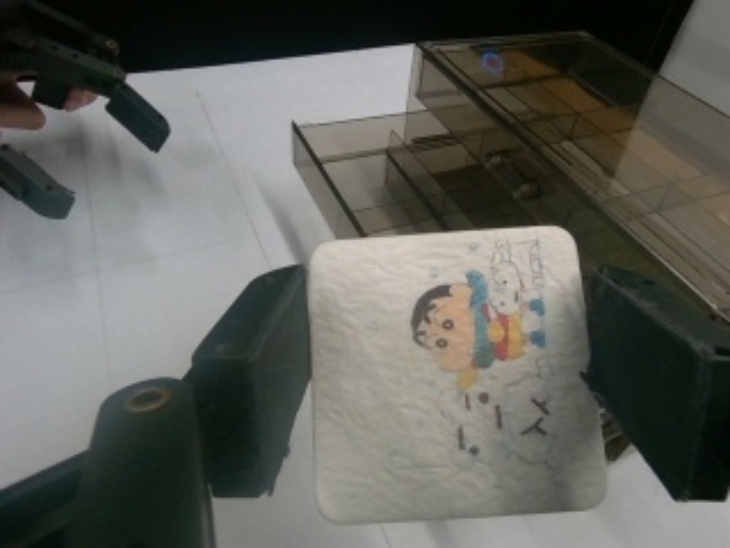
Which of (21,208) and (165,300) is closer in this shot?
(165,300)

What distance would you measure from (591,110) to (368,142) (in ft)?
0.442

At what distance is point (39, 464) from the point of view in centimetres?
22.0

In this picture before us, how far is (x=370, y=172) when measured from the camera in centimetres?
33.3

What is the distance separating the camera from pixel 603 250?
0.188 meters

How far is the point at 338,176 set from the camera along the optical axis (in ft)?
1.058

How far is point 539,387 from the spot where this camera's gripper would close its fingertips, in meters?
0.035

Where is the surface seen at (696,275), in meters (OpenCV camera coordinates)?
(0.114, 0.000, 0.161)

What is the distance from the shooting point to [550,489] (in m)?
0.077

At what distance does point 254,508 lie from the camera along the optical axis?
0.209 metres

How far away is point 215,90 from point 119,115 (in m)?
0.142

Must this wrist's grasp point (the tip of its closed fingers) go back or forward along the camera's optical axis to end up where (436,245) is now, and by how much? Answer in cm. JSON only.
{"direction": "back", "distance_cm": 2.4}

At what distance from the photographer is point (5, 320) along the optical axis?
0.270 m

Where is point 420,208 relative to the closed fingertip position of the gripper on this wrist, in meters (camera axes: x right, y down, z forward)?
(0.017, -0.047, 0.194)

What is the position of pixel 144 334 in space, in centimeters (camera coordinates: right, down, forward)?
(-11.4, 3.1, 26.8)

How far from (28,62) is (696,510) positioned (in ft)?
1.343

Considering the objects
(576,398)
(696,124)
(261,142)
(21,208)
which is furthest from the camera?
(261,142)

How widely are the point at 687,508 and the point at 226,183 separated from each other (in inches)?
12.95

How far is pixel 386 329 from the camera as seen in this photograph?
3.33 inches

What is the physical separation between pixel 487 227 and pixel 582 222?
0.058 metres

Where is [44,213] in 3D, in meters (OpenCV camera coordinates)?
(-0.164, -0.031, 0.267)

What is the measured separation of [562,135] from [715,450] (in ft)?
0.799

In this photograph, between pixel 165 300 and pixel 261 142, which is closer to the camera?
pixel 165 300

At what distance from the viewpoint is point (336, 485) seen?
0.265 feet

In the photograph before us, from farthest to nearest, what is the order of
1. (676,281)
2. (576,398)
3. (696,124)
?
1. (696,124)
2. (676,281)
3. (576,398)

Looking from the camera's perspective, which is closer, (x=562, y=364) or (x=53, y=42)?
(x=562, y=364)

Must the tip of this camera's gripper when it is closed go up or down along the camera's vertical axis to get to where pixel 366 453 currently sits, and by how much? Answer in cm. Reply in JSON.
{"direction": "down", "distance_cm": 2.3}
